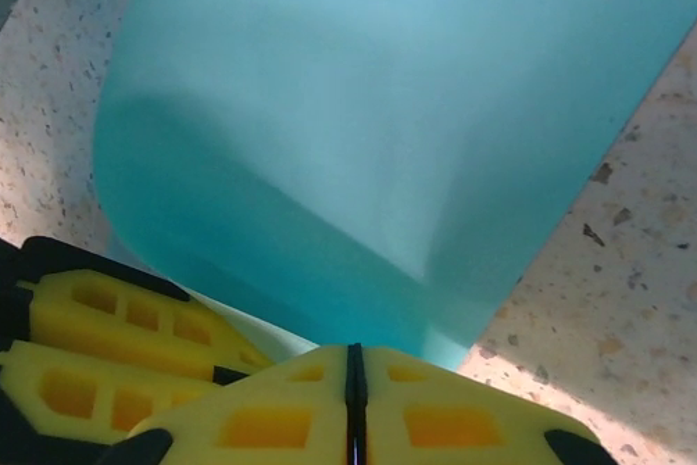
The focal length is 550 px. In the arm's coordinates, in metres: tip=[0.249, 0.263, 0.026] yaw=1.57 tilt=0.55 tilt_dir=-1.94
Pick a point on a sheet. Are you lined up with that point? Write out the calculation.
Sheet: pixel (429, 68)
Going straight down, the gripper lands at: (401, 322)
Error right in the image ≈ 0.006 m
Error up in the image ≈ 0.050 m
Image right, in the arm's axes = (cos(yaw), sin(yaw)) = (cos(1.57), sin(1.57)) = (0.001, 1.000)
Image up, in the arm's axes = (-sin(yaw), cos(yaw)) = (-1.000, 0.001)
Move = error right × image right + error up × image up = 0.006 × (0.001, 1.000) + 0.050 × (-1.000, 0.001) = (-0.050, 0.006) m
Target = tip + move = (0.249, 0.263) + (-0.050, 0.006) = (0.199, 0.269) m
Length of the move = √((-0.050)² + 0.006²) = 0.050 m
Lined up (within 0.02 m)? 0.050 ≥ 0.02, so no
